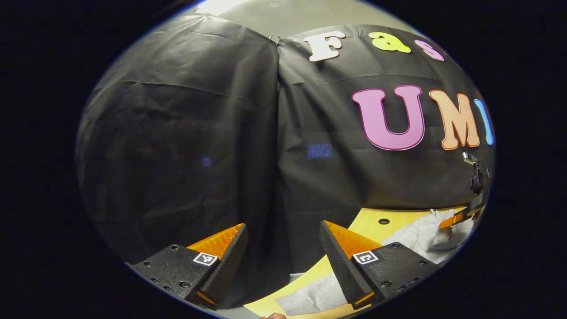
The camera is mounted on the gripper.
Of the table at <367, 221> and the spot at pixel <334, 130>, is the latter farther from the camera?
yep
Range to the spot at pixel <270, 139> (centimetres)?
61 cm
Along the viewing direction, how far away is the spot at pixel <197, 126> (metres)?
0.33 m
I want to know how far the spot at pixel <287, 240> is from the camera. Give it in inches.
29 in
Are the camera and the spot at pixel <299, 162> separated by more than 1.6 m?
nope
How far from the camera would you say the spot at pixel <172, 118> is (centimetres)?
26 cm
